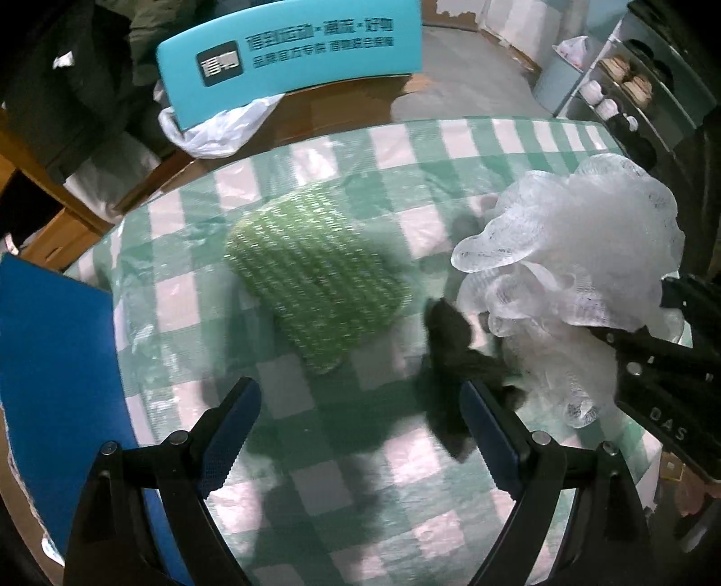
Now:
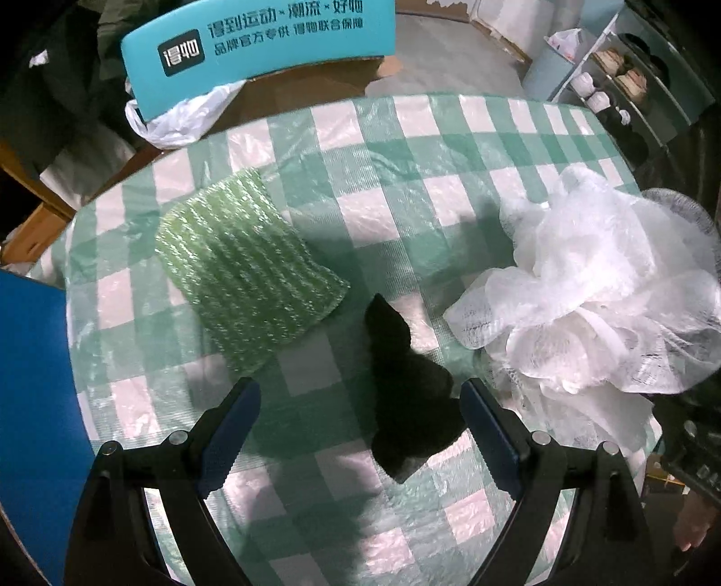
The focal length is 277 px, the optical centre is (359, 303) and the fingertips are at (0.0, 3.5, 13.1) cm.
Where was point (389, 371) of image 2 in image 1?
[450, 367]
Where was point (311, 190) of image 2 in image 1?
[373, 205]
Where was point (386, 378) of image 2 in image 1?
[447, 373]
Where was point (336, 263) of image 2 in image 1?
[402, 271]
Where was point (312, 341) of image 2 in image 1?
[383, 340]
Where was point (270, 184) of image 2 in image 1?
[337, 198]
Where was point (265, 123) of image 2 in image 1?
[326, 140]
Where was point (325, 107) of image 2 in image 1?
[381, 129]
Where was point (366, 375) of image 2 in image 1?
[430, 370]
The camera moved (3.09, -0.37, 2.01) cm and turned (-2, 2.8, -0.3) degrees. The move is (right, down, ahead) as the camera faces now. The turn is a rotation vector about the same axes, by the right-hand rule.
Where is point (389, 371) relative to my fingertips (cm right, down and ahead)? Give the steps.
Match in image 1: (450, 367)
Lens distortion: too large to triangulate
Depth: about 14.7 cm
Right of the camera = (x - centre x) * depth / focal length = (389 - 359) * 14.7 / 277 = 1.6 cm
Down from the camera = (y - centre y) * depth / focal length = (371 - 303) * 14.7 / 277 = 3.6 cm
Offset = (right, down, depth) - fingertips = (1.6, 3.6, 14.7) - (0.0, 3.5, 13.1) = (1.6, 0.1, 1.6) cm
Would closing now pinch that exact spot? no
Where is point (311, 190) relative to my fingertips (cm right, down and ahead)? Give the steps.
Match in image 1: (373, 205)
Lens distortion: too large to triangulate
Depth: about 15.4 cm
Right of the camera: about -2.9 cm
Down from the camera: about -6.8 cm
Offset = (right, down, depth) - fingertips = (-2.9, -6.8, 15.4) - (0.0, 3.5, 13.1) = (-2.9, -10.3, 2.3) cm
Would closing now pinch that exact spot? no
